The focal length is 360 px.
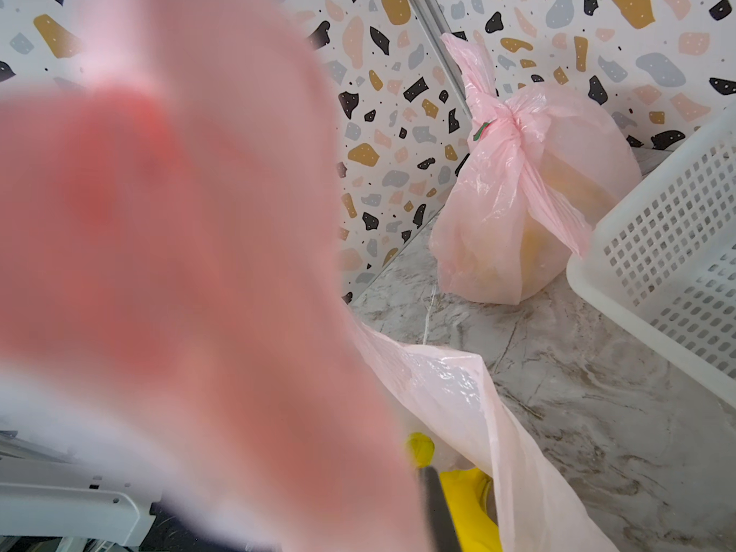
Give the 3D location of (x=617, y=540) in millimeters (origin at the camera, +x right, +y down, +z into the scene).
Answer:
(201, 199, 263)

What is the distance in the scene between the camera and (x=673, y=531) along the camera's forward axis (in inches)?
9.58

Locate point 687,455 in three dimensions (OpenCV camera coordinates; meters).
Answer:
(0.263, 0.137, 0.261)

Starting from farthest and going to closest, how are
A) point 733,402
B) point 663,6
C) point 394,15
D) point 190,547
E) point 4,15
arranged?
point 394,15
point 4,15
point 190,547
point 663,6
point 733,402

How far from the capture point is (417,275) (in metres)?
0.651

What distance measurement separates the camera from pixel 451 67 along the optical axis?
0.704 m

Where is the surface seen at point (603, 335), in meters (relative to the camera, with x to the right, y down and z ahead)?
(0.258, 0.061, 0.362)

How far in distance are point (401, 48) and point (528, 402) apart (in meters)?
0.623

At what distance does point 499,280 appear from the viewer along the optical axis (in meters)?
0.417

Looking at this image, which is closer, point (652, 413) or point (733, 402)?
point (733, 402)

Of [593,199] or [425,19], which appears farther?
[425,19]

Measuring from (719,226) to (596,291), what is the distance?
6.85 inches

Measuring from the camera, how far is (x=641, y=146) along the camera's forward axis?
0.491m

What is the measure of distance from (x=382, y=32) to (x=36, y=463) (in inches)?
29.37

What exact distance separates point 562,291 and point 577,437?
170 mm

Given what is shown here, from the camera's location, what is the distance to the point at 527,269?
413 mm

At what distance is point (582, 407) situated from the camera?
0.336m

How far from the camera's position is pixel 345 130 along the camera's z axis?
2.328 feet

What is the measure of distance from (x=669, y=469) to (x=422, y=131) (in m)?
0.664

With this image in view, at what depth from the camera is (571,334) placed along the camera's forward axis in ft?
1.270

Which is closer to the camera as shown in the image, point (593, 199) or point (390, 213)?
point (593, 199)

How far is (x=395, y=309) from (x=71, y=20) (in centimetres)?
59.2

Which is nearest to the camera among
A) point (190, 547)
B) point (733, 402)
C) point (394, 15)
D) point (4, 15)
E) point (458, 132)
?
point (733, 402)
